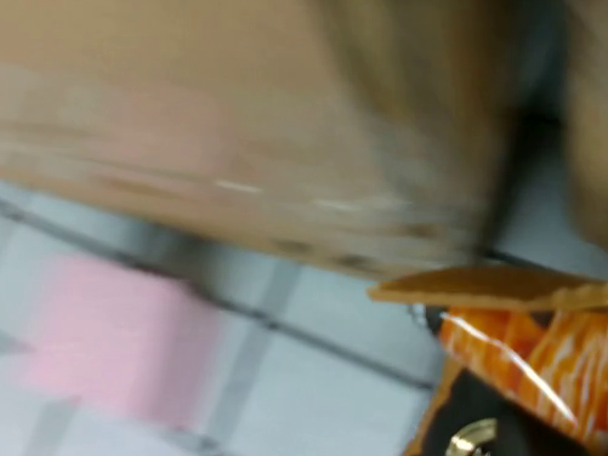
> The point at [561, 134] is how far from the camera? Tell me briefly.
7.9 inches.
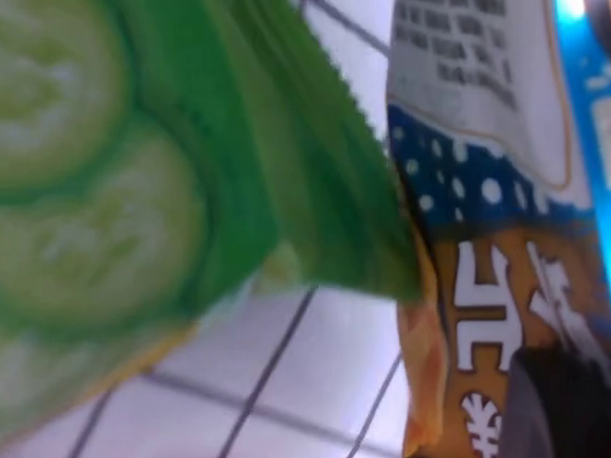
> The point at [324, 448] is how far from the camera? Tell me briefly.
9.4 inches.
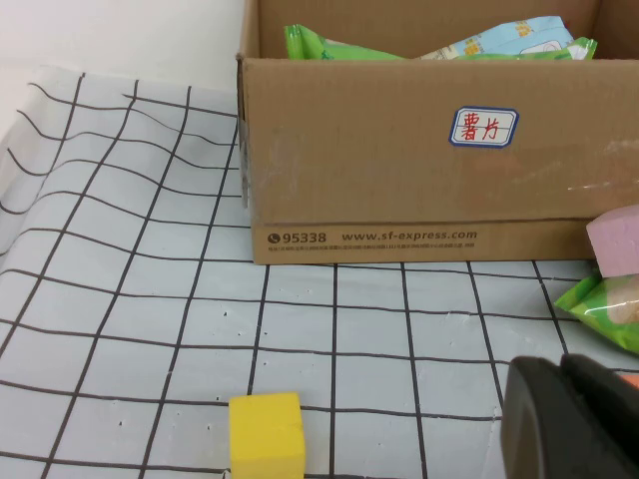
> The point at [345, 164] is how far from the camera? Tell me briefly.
14.5 inches.
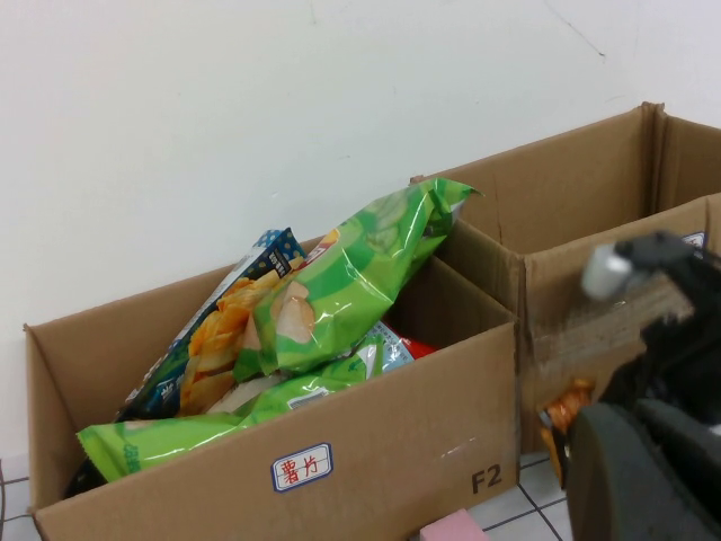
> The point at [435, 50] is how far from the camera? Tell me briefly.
23.3 inches.
